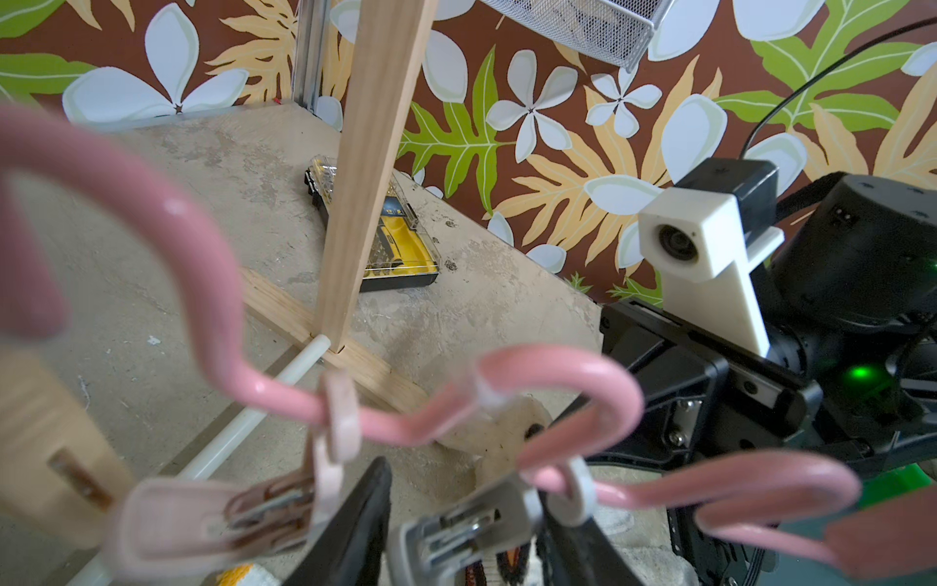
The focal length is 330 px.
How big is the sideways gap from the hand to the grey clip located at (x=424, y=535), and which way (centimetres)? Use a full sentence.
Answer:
With respect to the gripper tips, the lateral displacement of the grey clip located at (x=424, y=535) is 1.1 cm left.
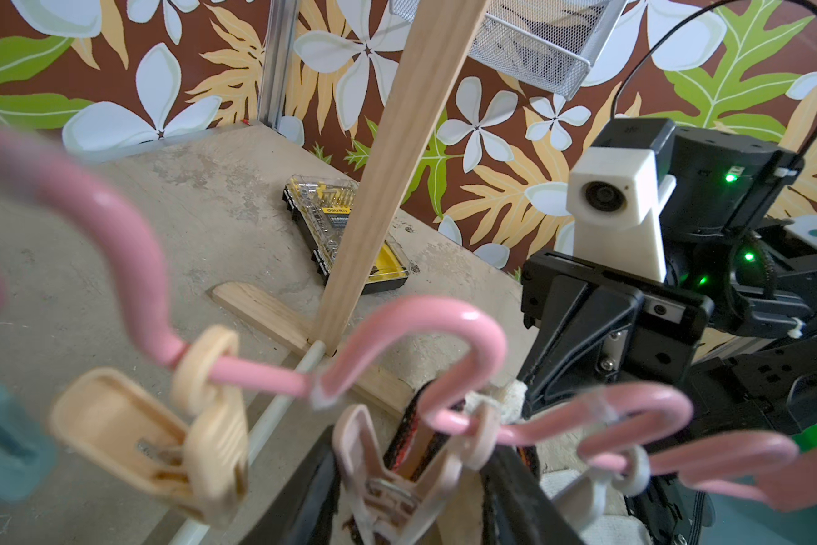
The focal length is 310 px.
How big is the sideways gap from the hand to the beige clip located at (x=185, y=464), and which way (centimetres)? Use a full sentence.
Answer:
With respect to the gripper tips, the lateral displacement of the beige clip located at (x=185, y=464) is 5.1 cm left.
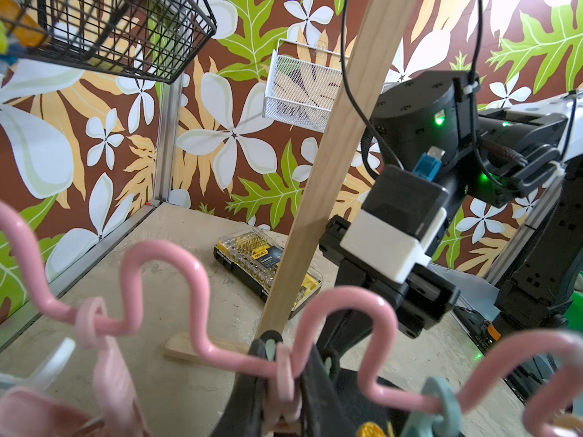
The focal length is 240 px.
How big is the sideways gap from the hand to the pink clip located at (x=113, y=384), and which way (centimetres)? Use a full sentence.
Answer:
With respect to the gripper tips, the lateral displacement of the pink clip located at (x=113, y=384) is 6.2 cm left.
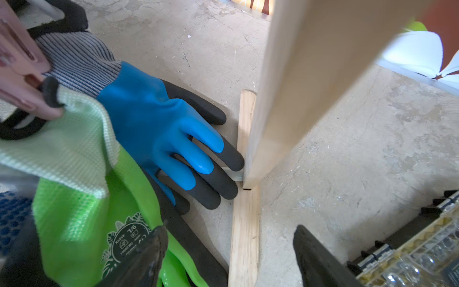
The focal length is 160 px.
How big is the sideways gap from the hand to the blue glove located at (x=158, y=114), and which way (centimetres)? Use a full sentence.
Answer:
With respect to the gripper tips, the lateral displacement of the blue glove located at (x=158, y=114) is 7.6 cm left.
